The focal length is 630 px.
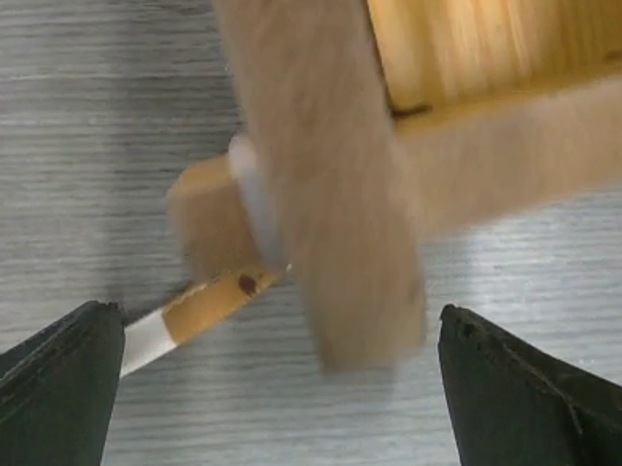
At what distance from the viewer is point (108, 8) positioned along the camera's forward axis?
0.140m

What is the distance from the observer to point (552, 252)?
16.4 cm

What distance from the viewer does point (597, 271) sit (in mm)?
167

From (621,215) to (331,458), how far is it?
100mm

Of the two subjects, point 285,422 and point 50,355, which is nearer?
point 50,355

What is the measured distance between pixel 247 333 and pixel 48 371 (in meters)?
0.059

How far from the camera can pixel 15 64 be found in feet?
0.460

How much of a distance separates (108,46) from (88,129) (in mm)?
19

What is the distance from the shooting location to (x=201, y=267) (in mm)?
61

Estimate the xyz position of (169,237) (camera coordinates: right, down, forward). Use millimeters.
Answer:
(-35, 1, 152)

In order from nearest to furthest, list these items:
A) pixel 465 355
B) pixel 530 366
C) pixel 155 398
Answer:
pixel 530 366 → pixel 465 355 → pixel 155 398

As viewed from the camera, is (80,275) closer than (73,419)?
No

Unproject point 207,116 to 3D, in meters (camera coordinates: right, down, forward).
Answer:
(-0.024, -0.027, 0.147)

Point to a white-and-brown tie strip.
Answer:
(201, 314)

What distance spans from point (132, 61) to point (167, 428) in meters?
0.093

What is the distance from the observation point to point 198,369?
6.26 inches

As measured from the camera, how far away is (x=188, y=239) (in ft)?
0.198

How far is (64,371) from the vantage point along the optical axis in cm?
11.5
